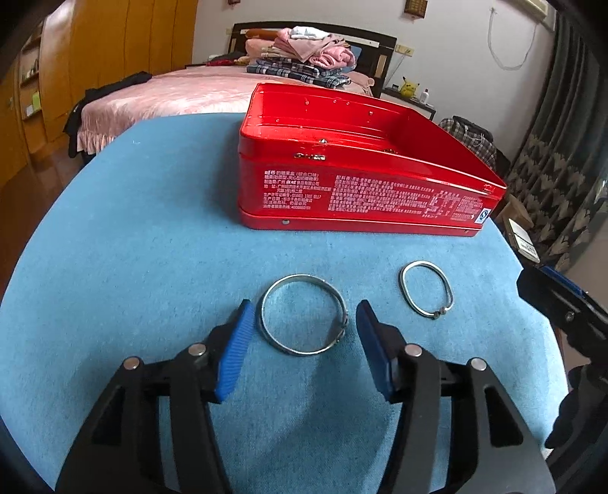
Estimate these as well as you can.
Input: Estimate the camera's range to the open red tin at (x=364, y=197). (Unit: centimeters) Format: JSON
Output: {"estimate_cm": 14.9}
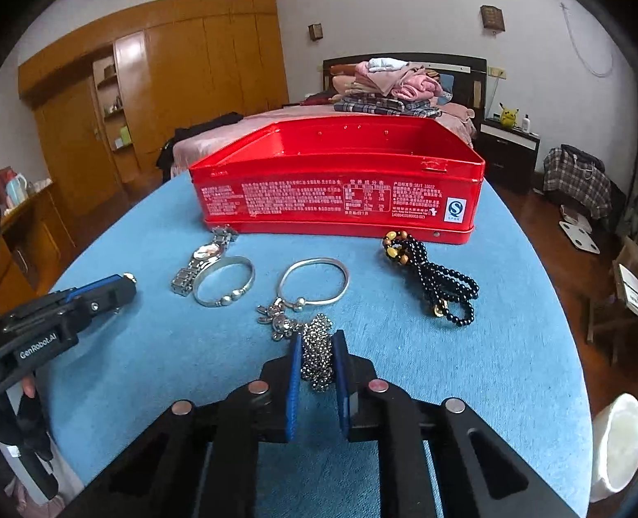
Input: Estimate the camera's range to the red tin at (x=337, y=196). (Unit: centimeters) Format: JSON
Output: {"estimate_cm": 17.7}
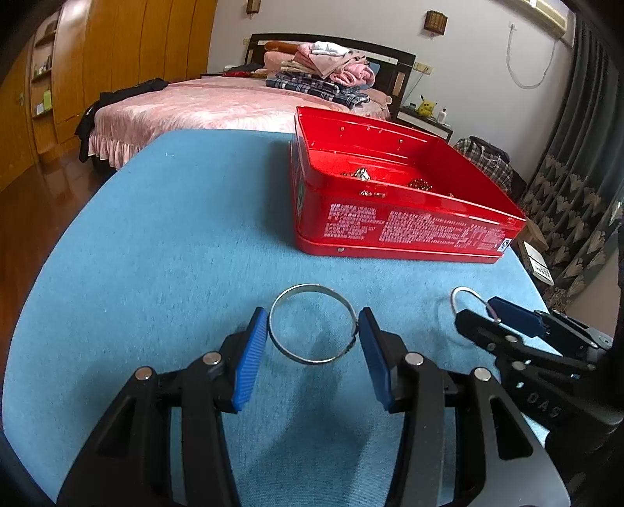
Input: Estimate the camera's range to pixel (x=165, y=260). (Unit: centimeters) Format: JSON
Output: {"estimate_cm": 15.1}
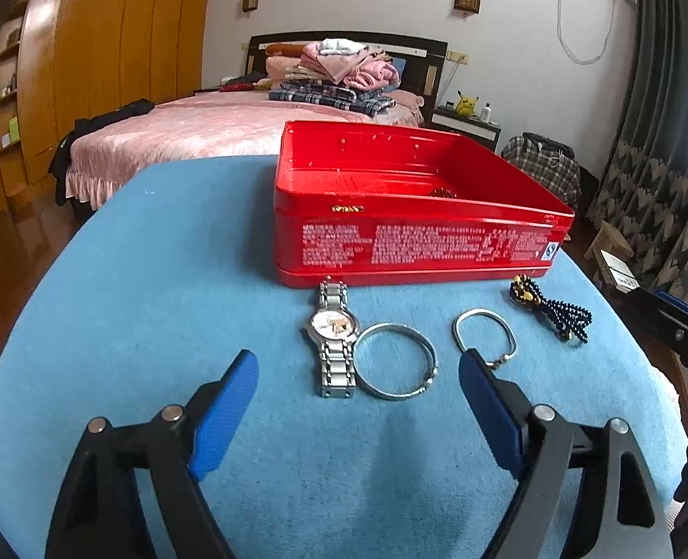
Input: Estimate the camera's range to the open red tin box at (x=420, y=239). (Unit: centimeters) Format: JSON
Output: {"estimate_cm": 18.0}
